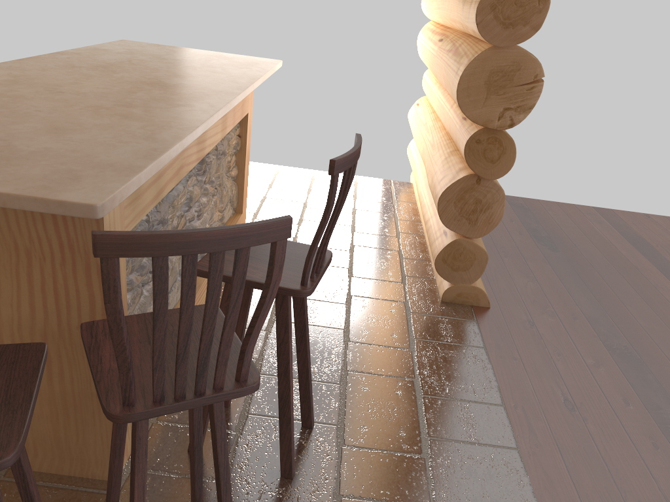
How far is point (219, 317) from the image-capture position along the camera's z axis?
5.65 feet

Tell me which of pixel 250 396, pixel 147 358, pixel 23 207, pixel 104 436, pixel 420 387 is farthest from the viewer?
pixel 420 387

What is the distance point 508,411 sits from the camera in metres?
2.85

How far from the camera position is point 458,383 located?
3016mm

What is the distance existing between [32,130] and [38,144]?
0.56 feet

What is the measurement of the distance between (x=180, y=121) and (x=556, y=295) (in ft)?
9.84

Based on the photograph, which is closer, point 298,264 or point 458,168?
point 298,264

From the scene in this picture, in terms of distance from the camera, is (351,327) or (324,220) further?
(351,327)

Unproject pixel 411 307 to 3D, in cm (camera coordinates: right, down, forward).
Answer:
(49, 36, 370)

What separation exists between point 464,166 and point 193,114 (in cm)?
189

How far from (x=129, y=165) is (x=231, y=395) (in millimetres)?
716

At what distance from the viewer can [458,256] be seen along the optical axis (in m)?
3.69

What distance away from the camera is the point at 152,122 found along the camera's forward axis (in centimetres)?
213

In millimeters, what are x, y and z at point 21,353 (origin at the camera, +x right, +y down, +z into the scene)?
(-789, 258, 1463)

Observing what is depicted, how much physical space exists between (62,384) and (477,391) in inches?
76.8

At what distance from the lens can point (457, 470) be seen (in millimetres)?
2448

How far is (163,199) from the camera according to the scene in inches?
97.1

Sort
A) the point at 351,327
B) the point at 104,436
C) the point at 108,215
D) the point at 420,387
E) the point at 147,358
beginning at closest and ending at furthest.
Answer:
the point at 147,358 < the point at 108,215 < the point at 104,436 < the point at 420,387 < the point at 351,327

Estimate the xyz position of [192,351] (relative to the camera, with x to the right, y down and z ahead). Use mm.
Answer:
(-383, 271, 1553)

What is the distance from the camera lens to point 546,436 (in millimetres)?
2714

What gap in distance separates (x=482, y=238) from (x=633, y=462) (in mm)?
2553

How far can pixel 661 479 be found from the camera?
2.55 metres

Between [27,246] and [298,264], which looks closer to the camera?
[27,246]
